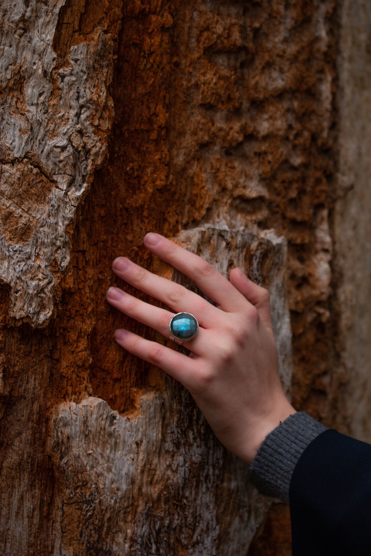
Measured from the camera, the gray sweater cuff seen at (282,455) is 34.9 cm away.
